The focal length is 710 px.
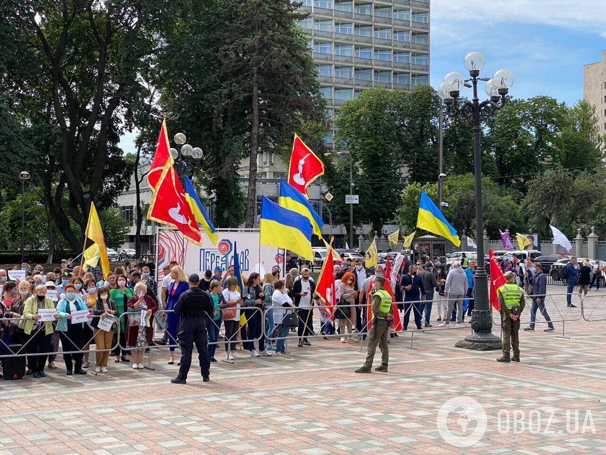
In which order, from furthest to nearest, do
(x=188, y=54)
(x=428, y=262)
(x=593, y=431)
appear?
(x=188, y=54), (x=428, y=262), (x=593, y=431)

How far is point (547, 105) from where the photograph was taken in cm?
7475

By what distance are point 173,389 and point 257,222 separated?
6011 centimetres

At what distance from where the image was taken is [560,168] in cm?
5750

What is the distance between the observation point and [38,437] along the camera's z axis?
8.23m

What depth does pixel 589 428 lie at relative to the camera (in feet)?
28.5

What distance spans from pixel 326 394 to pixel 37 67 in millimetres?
29239

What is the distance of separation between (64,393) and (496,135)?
69.5 metres

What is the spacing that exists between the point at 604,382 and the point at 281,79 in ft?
85.5

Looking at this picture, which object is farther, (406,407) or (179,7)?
(179,7)

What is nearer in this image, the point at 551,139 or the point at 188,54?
the point at 188,54

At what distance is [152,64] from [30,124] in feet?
29.3

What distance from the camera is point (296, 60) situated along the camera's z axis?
117 feet

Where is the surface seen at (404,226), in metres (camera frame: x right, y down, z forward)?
(8.65, -0.06, 61.06)

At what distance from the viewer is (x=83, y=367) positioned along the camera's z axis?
13.4 metres

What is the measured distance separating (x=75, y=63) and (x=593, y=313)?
2963cm

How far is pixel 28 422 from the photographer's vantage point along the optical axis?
8961mm

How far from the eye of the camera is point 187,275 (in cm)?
2017

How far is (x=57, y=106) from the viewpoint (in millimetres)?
36156

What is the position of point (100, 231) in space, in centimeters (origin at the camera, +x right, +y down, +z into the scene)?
(-468, 8, 1644)

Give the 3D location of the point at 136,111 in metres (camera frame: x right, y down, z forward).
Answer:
(-8.06, -5.60, 34.53)

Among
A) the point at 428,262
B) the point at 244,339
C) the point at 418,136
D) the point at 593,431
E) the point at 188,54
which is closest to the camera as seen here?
the point at 593,431

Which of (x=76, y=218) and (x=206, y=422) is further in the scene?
(x=76, y=218)
